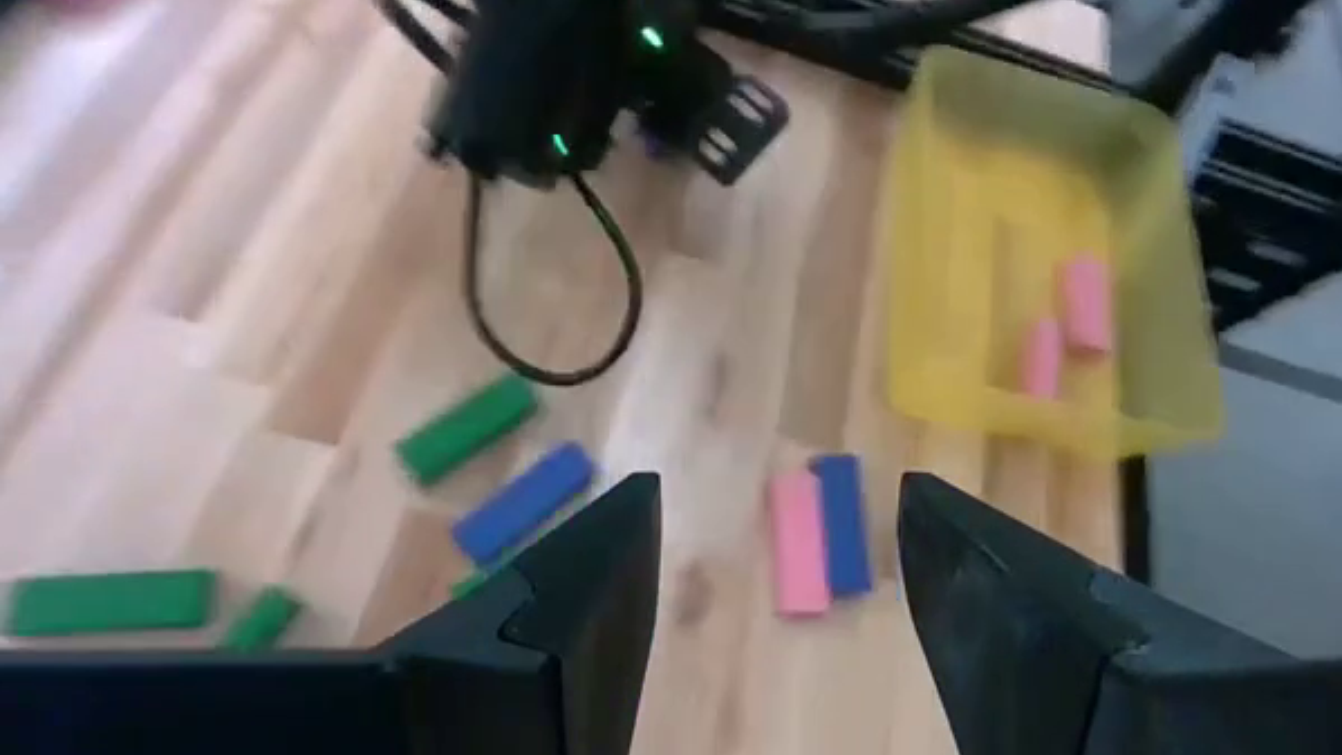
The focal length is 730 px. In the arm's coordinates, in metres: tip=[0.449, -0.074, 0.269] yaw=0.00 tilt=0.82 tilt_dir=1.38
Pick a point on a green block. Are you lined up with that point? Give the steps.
Green block: at (126, 601)
Where the gripper would land if it went straight down: (630, 668)
Gap right in the picture ≈ -0.221 m
Gap up in the picture ≈ 0.021 m
Picture right, in the arm's axes = (cos(yaw), sin(yaw)) = (cos(0.00), sin(0.00)) = (1.000, 0.000)
Picture up, in the arm's axes = (-sin(yaw), cos(yaw)) = (0.000, 1.000)
Move = gap right × picture right + gap up × picture up = -0.221 × (1.000, 0.000) + 0.021 × (0.000, 1.000) = (-0.221, 0.021) m
Goal = tip + move = (0.449, -0.074) + (-0.221, 0.021) = (0.228, -0.053) m
Length of the move = √((-0.221)² + 0.021²) = 0.222 m
Lined up (within 0.02 m)? 0.222 ≥ 0.02, so no
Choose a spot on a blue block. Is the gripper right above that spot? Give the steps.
Blue block: at (516, 511)
Where the gripper would land if it went straight down: (630, 668)
Gap right in the picture ≈ -0.062 m
Gap up in the picture ≈ 0.070 m
Picture right, in the arm's axes = (cos(yaw), sin(yaw)) = (cos(0.00), sin(0.00)) = (1.000, 0.000)
Picture up, in the arm's axes = (-sin(yaw), cos(yaw)) = (0.000, 1.000)
Move = gap right × picture right + gap up × picture up = -0.062 × (1.000, 0.000) + 0.070 × (0.000, 1.000) = (-0.062, 0.070) m
Goal = tip + move = (0.449, -0.074) + (-0.062, 0.070) = (0.387, -0.004) m
Length of the move = √((-0.062)² + 0.070²) = 0.094 m
Lined up (within 0.02 m)? 0.094 ≥ 0.02, so no
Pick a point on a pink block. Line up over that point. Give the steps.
Pink block: at (798, 536)
Where the gripper would land if it went straight down: (630, 668)
Gap right in the picture ≈ 0.084 m
Gap up in the picture ≈ 0.066 m
Picture right, in the arm's axes = (cos(yaw), sin(yaw)) = (cos(0.00), sin(0.00)) = (1.000, 0.000)
Picture up, in the arm's axes = (-sin(yaw), cos(yaw)) = (0.000, 1.000)
Move = gap right × picture right + gap up × picture up = 0.084 × (1.000, 0.000) + 0.066 × (0.000, 1.000) = (0.084, 0.066) m
Goal = tip + move = (0.449, -0.074) + (0.084, 0.066) = (0.533, -0.008) m
Length of the move = √(0.084² + 0.066²) = 0.107 m
Lined up before the move (within 0.02 m)? 0.107 ≥ 0.02, so no
